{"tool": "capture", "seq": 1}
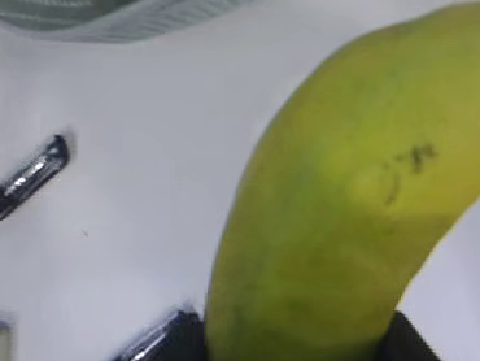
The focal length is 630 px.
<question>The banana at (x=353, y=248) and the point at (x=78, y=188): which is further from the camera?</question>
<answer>I'd go with the point at (x=78, y=188).</answer>
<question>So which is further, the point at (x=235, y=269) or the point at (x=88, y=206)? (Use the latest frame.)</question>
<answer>The point at (x=88, y=206) is the farther one.</answer>
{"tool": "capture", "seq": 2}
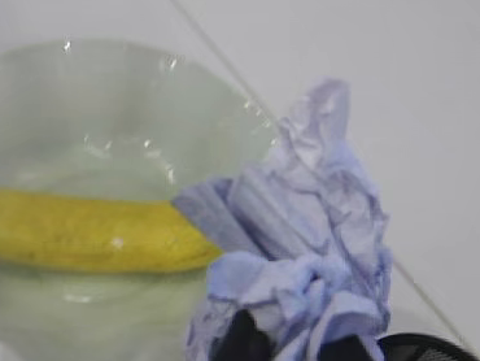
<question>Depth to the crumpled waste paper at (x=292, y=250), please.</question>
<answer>Close to 0.112 metres.</answer>
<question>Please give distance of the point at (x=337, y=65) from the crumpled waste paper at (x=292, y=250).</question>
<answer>Estimated: 0.437 metres.</answer>
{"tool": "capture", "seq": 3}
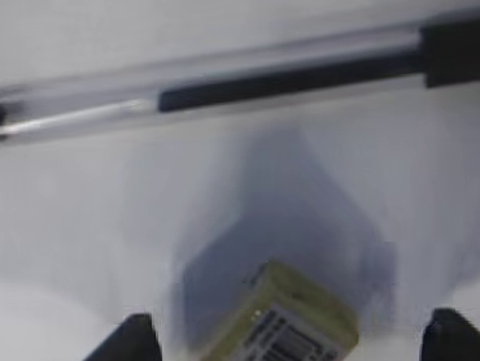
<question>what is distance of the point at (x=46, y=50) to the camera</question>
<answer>The point at (x=46, y=50) sits about 0.116 metres away.</answer>
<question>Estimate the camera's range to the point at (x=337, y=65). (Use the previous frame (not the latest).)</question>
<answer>Close to 0.529 metres.</answer>
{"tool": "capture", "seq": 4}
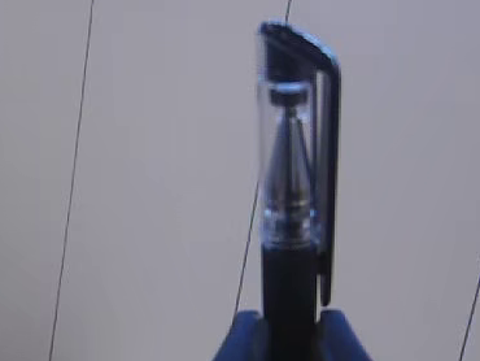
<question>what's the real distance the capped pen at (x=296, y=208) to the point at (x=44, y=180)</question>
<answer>1.306 metres or so.</answer>
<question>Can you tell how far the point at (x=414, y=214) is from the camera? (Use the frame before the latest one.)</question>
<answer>I'd say 0.119 metres.</answer>
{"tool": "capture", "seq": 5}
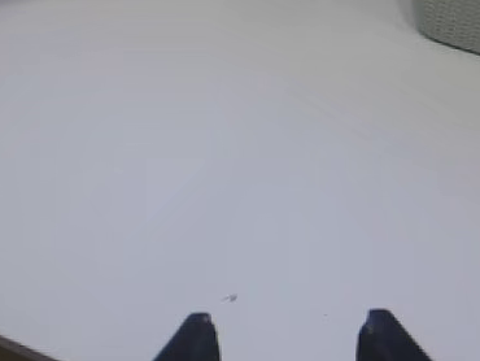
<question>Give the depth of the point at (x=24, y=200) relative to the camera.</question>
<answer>Approximately 0.434 metres.</answer>
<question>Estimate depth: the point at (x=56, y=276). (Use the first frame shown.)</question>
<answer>Roughly 0.320 metres from the viewpoint.</answer>
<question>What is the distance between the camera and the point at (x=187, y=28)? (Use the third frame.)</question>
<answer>Somewhere near 0.112 metres.</answer>
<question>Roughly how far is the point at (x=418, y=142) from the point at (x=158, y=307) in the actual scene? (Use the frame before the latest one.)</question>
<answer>Roughly 0.601 metres in a straight line.</answer>
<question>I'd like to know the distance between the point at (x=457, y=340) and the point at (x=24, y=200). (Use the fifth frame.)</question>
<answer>0.288 metres or so.</answer>
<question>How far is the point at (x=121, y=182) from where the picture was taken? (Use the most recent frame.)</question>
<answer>0.442 metres.</answer>
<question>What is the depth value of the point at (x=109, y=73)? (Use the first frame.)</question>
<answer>Depth: 0.306 metres.</answer>
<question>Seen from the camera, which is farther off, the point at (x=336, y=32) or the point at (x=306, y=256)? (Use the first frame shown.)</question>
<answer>The point at (x=336, y=32), by depth.</answer>
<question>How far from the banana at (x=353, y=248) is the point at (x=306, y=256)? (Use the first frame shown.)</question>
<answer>roughly 0.007 metres</answer>
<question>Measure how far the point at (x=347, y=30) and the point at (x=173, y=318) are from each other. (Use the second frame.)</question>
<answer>Estimated: 0.309 metres.</answer>
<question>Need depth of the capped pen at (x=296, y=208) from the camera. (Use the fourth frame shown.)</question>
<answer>The camera is 0.104 metres from the capped pen at (x=296, y=208).</answer>
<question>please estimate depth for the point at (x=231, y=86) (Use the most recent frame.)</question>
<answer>The point at (x=231, y=86) sits about 0.505 metres away.</answer>
